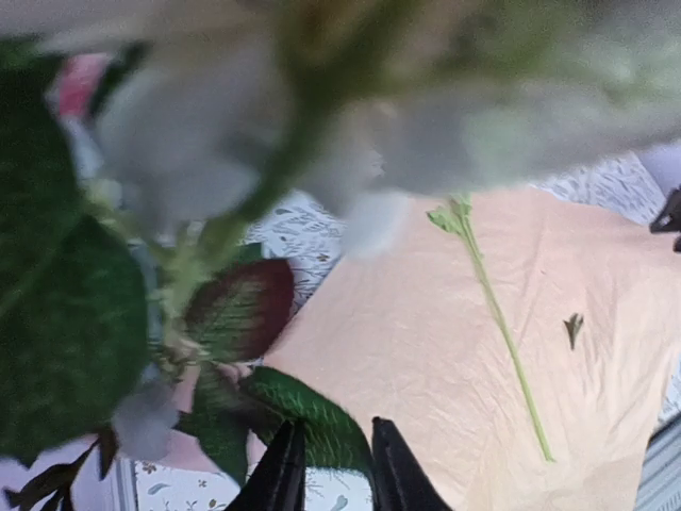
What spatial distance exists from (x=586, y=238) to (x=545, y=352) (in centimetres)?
22.6

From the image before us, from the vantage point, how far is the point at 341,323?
0.428 metres

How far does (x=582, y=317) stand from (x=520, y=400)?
0.170 metres

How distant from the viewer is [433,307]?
45.7cm

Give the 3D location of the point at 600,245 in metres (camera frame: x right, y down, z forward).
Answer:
(0.429, -0.009, 0.486)

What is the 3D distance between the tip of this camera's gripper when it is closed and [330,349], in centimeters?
31.6

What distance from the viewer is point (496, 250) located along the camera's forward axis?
51.3 cm

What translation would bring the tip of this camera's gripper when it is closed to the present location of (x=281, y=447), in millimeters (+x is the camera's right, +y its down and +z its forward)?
(-13, -6, -18)

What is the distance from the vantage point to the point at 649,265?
1.351 ft

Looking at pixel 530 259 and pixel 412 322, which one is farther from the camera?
pixel 530 259

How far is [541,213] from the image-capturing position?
555 millimetres

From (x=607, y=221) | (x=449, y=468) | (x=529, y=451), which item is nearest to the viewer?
(x=449, y=468)

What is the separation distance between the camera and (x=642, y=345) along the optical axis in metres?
0.376

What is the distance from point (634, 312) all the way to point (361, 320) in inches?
15.90

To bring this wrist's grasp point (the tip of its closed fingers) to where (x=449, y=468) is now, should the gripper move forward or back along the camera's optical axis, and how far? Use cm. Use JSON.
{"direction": "forward", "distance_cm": 22.8}

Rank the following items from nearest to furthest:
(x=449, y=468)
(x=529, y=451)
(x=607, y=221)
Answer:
(x=449, y=468)
(x=529, y=451)
(x=607, y=221)

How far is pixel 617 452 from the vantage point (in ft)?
1.101

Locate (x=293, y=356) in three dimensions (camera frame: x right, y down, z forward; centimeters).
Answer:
(-5.0, 11.8, 39.3)

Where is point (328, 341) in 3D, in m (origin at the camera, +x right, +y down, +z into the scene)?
(-0.011, 0.105, 0.410)

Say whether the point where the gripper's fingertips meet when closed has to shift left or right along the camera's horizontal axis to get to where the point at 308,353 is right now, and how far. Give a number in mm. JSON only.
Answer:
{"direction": "left", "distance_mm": 34}

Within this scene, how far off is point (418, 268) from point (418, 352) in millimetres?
124

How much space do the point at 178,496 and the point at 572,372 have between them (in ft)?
1.725

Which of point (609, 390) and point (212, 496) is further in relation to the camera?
point (609, 390)

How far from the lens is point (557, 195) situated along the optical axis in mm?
588

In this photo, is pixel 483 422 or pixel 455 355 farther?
pixel 455 355

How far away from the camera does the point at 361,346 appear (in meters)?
0.410

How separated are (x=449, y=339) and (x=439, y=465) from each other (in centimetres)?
16.0
